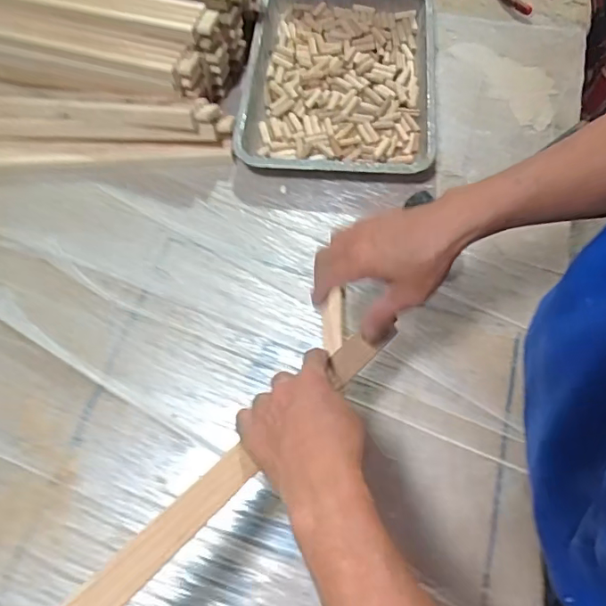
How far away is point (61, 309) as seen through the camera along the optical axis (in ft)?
2.317

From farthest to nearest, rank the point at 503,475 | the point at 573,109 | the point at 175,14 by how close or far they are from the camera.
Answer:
the point at 573,109, the point at 175,14, the point at 503,475

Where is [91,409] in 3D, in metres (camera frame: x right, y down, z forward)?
(-0.249, 0.119, 0.666)

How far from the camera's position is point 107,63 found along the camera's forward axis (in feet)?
2.295

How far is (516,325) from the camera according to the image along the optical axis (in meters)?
0.659

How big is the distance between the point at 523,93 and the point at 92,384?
766 millimetres

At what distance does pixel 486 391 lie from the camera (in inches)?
25.17

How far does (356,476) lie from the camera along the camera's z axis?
15.09 inches

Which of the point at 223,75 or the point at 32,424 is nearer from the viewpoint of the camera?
the point at 32,424

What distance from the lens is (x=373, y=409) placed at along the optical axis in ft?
2.101

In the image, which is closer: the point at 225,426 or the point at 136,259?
the point at 225,426

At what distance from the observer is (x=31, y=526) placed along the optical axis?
63.4 centimetres

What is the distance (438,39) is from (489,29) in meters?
0.110

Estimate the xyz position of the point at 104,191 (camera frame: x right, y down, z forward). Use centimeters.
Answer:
(-28.4, -16.6, 74.8)

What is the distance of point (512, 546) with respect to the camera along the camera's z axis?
0.587 meters

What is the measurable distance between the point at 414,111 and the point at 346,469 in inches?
22.30

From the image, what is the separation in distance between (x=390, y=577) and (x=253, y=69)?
69.3 cm

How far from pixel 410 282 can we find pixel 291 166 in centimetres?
33.0

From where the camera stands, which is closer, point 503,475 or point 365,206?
point 503,475

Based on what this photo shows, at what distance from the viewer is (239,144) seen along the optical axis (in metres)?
0.709

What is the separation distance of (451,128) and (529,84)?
0.176 meters

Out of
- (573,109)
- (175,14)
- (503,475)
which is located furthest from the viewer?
(573,109)

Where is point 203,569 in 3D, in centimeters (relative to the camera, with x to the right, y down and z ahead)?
(-10.1, 27.4, 61.2)
